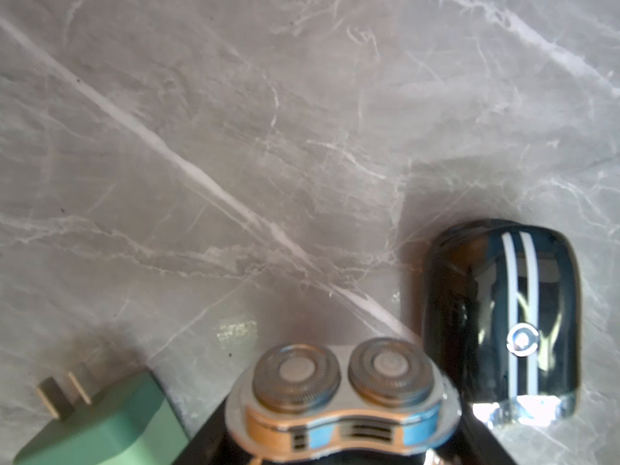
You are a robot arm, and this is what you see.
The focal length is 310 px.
What's the range from the camera to the spot at (73, 169), in centimetres? Roughly is fine. Write numbers in words.
Thirteen centimetres
Find out if the spot at (349, 273) is farther than 6 centimetres from the camera
Yes or no?
Yes
Range to the spot at (547, 456), in centimetres? Roughly is fine. Write numbers in words.
Fourteen centimetres
Which is closer to the camera if you compare the spot at (307, 458) and the spot at (570, 155)?
The spot at (307, 458)
How far off is the spot at (307, 458) from the spot at (570, 155), in centimetres? Roughly is fine. Write numbers in words.
Fourteen centimetres
The spot at (547, 456) and the spot at (367, 215): distance, in centimetres? Roughly is fine. Write numbers in words.
Fourteen centimetres
